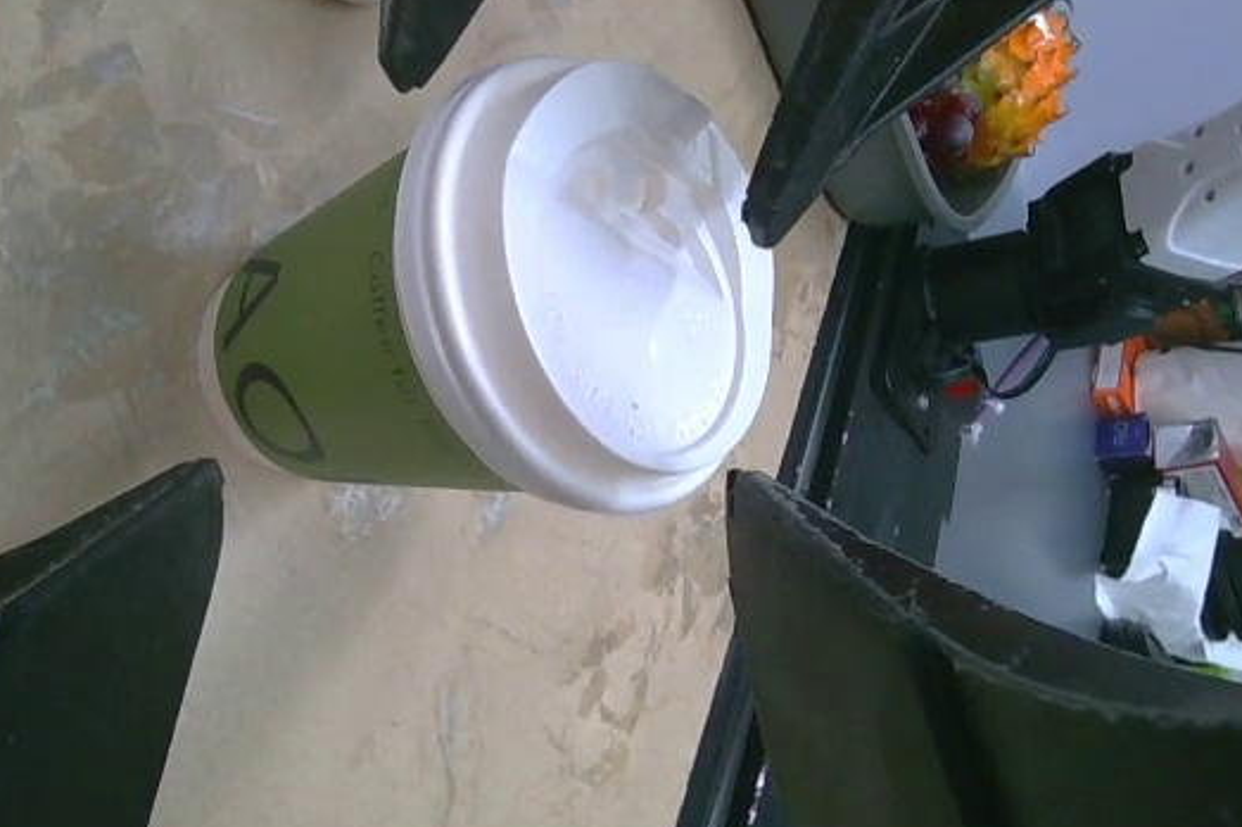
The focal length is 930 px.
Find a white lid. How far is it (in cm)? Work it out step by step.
Location: (587, 288)
Edge pixels: (585, 65), (585, 507)
Apparent size = 507 - 65 = 442 px
Physical size ≈ 7.8 cm
Depth = focal length × physical size / apparent size = 930 × 7.8 / 442 = 16.4 cm
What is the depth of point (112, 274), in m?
0.22
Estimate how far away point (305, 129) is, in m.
0.27
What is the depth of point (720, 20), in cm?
46.7
